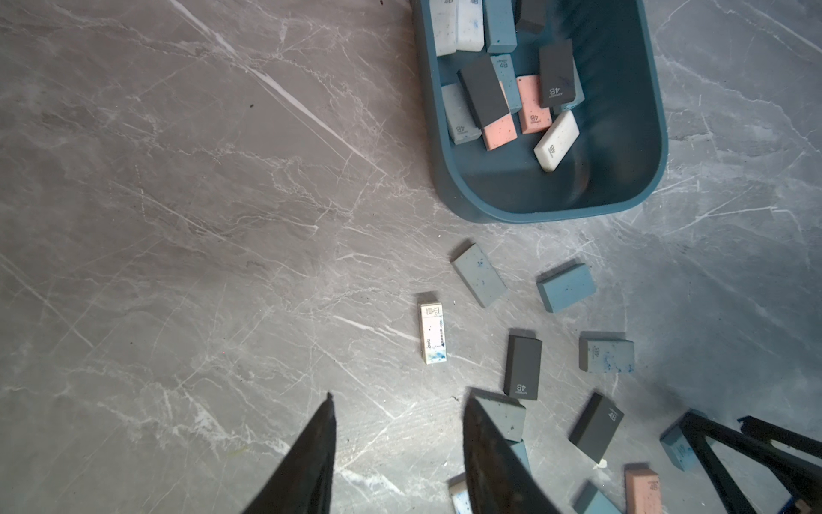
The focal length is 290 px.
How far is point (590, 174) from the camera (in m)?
0.250
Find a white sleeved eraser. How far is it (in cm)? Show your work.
Position in the image: (433, 333)
Endpoints: (430, 303), (435, 362)
Size in the image = sqrt((435 - 430)^2 + (362 - 303)^2) = 59 px
Actual size: about 4.3 cm
Distance = focal length * actual size / size in the image = 290 * 4.3 / 59 = 21.1 cm
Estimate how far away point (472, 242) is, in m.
0.243
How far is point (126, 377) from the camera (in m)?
0.200
